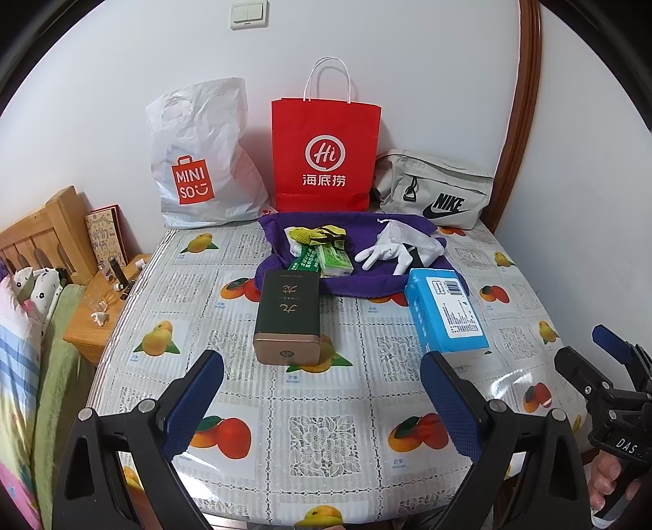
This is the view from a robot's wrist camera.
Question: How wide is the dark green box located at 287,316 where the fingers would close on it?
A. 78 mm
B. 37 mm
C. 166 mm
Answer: A

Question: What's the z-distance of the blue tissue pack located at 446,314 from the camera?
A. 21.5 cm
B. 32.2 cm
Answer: B

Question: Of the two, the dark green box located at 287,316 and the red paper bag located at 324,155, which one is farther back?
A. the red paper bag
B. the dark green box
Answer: A

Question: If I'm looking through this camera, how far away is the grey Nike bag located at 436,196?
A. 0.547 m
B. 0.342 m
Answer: A

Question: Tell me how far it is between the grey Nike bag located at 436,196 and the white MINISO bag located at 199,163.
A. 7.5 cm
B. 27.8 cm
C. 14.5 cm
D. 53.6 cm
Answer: D

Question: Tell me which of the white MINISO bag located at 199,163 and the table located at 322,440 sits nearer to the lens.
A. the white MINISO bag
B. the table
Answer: B

